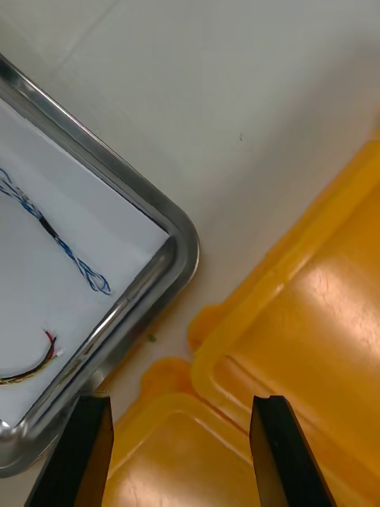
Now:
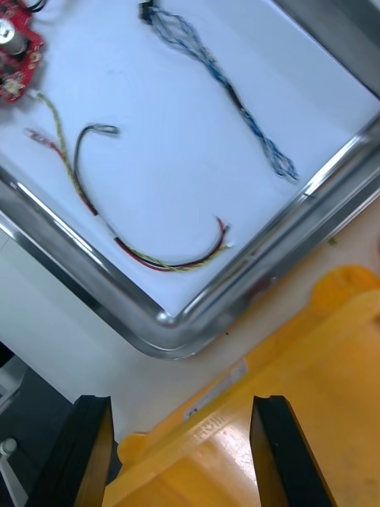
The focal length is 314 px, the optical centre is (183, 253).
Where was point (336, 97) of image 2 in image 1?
[132, 227]
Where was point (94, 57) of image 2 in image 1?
out of view
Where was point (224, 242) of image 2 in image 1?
[54, 351]
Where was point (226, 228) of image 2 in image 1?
[54, 339]
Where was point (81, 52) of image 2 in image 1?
out of view
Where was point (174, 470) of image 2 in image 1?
out of view
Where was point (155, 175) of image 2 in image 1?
out of view
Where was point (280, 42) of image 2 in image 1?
[82, 186]
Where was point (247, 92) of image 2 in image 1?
[59, 223]
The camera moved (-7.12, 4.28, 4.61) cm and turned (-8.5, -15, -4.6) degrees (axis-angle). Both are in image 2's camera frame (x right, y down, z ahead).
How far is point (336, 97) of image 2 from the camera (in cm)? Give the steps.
In image 1: (132, 227)
Lens distortion: small
With the camera's turn undone = (132, 227) rotated by (8.5, 15, 4.6) degrees = (219, 179)
Disparity in x = 219 - 336 = -117 px
Pixels from centre = 219 - 183 = 36 px
Depth = (focal length * move right - pixels from centre * move ahead) / disparity = (314 * (-7.12) - 36 * 4.61) / (-117) = (-2235.68 - 165.96) / (-117) = -2401.64 / (-117) = 20.5 cm
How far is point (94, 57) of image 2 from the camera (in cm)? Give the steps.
In image 1: out of view, so can't triangulate
Estimated depth: about 21.9 cm
